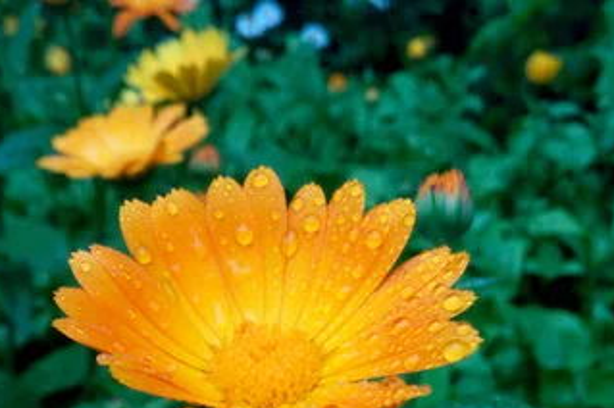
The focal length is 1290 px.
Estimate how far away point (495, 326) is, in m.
0.366
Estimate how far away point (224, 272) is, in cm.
22.2
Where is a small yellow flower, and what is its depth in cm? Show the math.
Pixel: (126, 141)
Endpoints: (39, 162), (206, 124)
Span in pixels = √((206 − 39)² + (162 − 124)²) = 171 px
True span ≈ 4.2 cm
Distance = focal length × true span / span in pixels = 1290 × 4.2 / 171 = 31.7 cm
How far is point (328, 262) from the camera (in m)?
0.216
